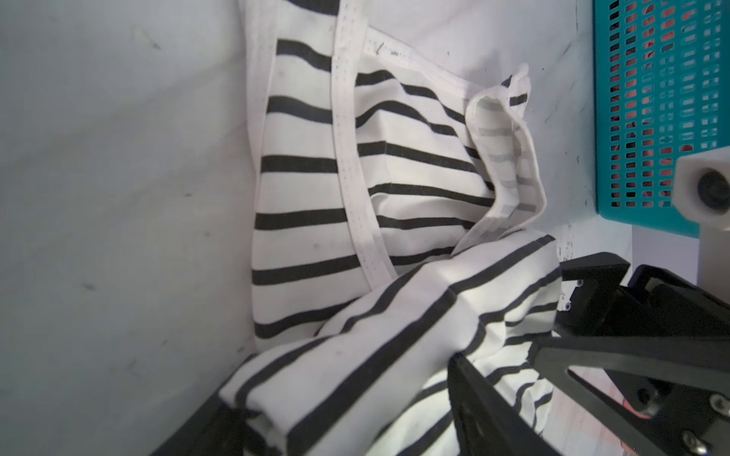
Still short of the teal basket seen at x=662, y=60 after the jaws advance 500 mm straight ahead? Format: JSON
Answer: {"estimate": false}
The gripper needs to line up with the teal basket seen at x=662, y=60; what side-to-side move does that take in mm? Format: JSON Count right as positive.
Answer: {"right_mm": 310}
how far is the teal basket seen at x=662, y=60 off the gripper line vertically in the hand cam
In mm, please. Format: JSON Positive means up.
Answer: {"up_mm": 110}
